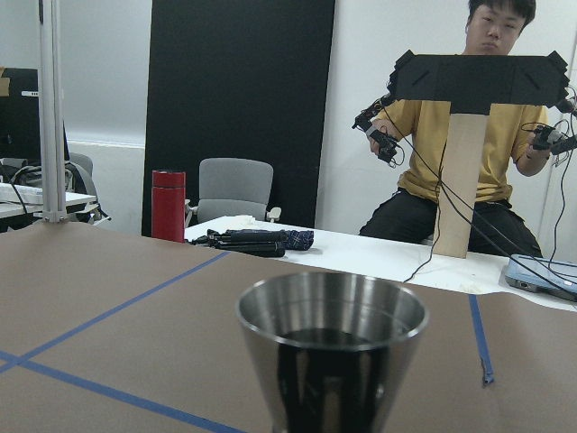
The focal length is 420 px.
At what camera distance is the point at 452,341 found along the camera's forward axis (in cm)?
47.0

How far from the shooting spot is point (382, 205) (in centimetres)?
161.0

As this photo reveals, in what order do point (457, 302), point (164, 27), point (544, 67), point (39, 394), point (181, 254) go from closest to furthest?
point (39, 394) < point (457, 302) < point (181, 254) < point (544, 67) < point (164, 27)

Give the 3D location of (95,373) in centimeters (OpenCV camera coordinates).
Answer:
(-17.0, 13.6, 36.7)

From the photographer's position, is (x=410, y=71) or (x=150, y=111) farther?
(x=150, y=111)

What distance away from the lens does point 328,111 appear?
8.146ft

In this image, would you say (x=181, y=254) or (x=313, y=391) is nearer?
(x=313, y=391)

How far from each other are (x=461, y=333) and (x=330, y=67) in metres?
2.192

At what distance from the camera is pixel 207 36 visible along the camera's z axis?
8.206ft

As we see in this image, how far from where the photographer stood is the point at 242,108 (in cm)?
252.3

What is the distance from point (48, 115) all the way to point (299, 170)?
1.774 m

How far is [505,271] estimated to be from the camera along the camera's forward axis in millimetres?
1091

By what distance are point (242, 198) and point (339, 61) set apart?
3.167ft

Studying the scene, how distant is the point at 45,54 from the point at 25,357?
2.019 feet

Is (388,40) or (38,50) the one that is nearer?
(38,50)

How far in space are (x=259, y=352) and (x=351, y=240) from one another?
1.108 meters

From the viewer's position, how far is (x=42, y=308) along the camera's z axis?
48.4cm

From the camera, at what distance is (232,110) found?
2539 millimetres

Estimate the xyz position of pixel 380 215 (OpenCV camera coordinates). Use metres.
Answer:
(0.335, -0.014, 1.544)

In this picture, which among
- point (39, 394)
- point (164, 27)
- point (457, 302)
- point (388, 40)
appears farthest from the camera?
point (164, 27)

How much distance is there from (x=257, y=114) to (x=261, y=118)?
0.038 meters

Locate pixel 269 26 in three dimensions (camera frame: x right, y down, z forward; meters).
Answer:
(-0.114, -1.104, 2.407)

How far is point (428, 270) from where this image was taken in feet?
3.458
